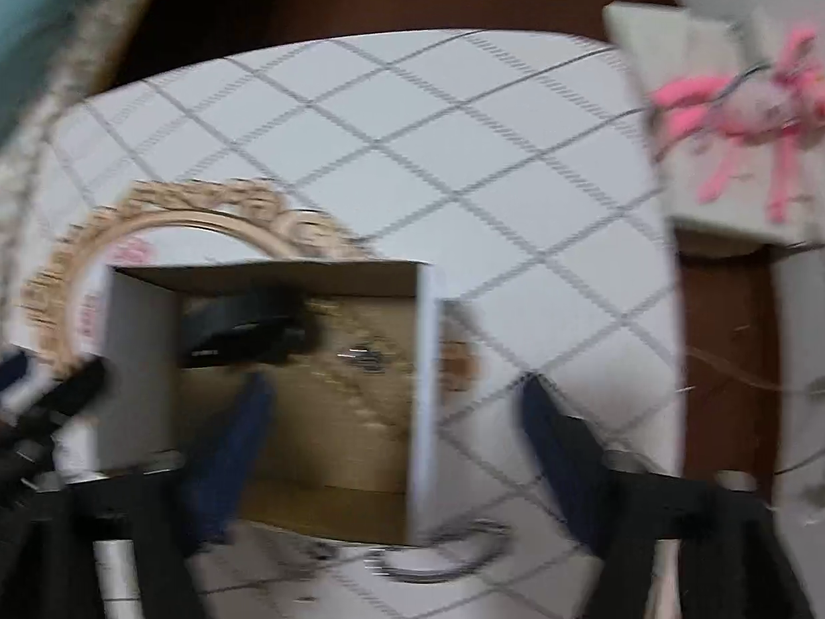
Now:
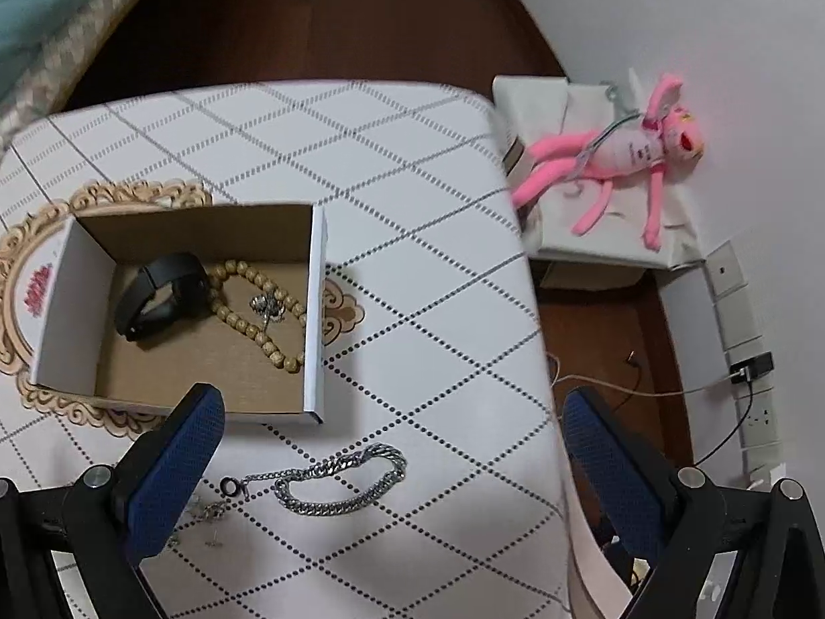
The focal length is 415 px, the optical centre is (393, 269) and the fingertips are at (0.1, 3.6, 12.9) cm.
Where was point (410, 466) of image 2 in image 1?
[517, 540]
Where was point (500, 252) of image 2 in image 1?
[648, 283]
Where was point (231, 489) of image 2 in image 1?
[322, 552]
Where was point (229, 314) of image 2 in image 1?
[319, 369]
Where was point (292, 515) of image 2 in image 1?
[387, 581]
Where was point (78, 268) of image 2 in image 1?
[133, 313]
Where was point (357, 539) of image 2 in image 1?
[450, 603]
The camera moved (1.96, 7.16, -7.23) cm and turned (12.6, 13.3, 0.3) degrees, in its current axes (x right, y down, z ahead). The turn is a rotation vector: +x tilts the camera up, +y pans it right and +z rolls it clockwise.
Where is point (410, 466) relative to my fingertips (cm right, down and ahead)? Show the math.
Match in image 1: (517, 540)
Lens distortion: too large to triangulate
Depth ≈ 23.9 cm
Right of the camera ≈ 1.1 cm
Down from the camera ≈ 12.3 cm
From the fingertips = (right, down, depth) − fingertips = (1.1, 12.3, 23.9) − (0.1, 3.6, 12.9) = (1.0, 8.7, 11.0) cm
Between the fingers? no
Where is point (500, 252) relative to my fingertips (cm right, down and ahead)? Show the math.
Match in image 1: (648, 283)
Lens distortion: noticeable, but triangulation still works here
Corrected for the turn = (648, 283) rotated by (-12.6, -13.3, -0.3) degrees = (535, 369)
Parallax in y = 369 − 252 = 117 px
Pixels from centre = 369 − 269 = 100 px
Depth = (focal length × move down − pixels from centre × move ahead) ÷ parallax = (415 × 7.16 − 100 × (-7.23)) ÷ 117 = (2971.4 − (-723)) ÷ 117 = 3694.4 ÷ 117 = 31.6 cm
Right of the camera ≈ 8.3 cm
Down from the camera ≈ -1.4 cm
From the fingertips = (right, down, depth) − fingertips = (8.3, -1.4, 31.6) − (0.1, 3.6, 12.9) = (8.2, -5.0, 18.7) cm
Between the fingers? no
